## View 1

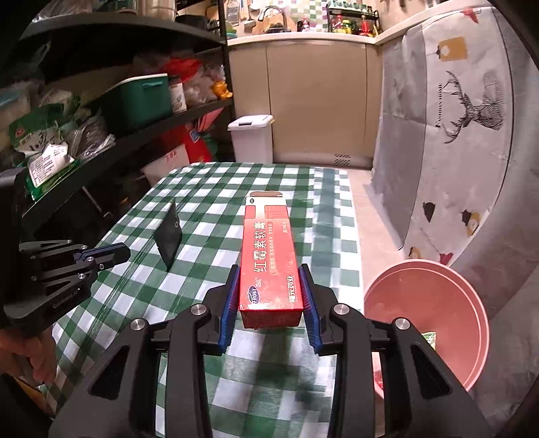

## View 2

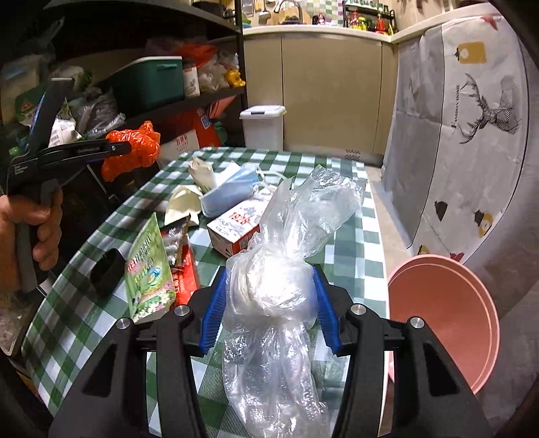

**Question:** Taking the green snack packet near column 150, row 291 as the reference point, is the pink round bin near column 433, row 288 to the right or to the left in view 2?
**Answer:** right

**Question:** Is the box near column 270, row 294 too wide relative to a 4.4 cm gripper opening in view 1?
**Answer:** no

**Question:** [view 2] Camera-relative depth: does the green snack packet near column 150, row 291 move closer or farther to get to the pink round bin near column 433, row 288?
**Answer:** farther

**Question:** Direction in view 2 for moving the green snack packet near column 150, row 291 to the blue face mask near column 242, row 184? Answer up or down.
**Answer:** up

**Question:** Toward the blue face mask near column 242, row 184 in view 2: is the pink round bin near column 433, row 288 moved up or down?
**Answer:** up

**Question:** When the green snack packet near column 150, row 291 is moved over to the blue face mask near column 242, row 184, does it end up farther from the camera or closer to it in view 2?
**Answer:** farther

